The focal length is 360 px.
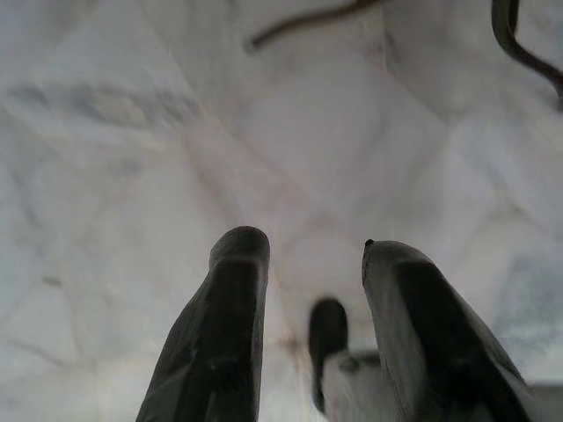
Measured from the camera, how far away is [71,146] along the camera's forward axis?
0.753m

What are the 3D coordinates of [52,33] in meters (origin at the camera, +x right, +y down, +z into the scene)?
(-0.550, -0.425, 0.840)

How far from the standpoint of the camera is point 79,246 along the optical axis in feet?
2.257

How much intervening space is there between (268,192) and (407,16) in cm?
54.3

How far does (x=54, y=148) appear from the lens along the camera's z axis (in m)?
0.763

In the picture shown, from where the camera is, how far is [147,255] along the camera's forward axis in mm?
679

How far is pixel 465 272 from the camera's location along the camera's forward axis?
26.31 inches

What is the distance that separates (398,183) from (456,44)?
0.398 metres

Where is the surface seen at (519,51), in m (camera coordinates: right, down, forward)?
(0.400, -0.275, 0.604)

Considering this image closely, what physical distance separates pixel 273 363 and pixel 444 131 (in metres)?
0.567

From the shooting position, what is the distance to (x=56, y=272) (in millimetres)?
682

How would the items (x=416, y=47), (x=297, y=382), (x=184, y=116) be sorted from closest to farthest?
(x=297, y=382), (x=184, y=116), (x=416, y=47)

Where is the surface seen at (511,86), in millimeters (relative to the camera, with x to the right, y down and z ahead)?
(496, -276, 774)

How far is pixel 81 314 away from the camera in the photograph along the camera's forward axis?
67.1cm

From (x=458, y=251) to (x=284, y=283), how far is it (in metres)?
0.334

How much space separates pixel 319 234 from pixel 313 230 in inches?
0.52

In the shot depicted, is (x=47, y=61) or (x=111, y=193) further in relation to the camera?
(x=47, y=61)

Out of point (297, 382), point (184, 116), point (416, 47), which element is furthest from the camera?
point (416, 47)

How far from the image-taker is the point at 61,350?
0.665 metres

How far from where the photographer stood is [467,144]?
2.348ft

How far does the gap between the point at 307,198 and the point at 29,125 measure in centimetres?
65.0

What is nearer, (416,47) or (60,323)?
(60,323)
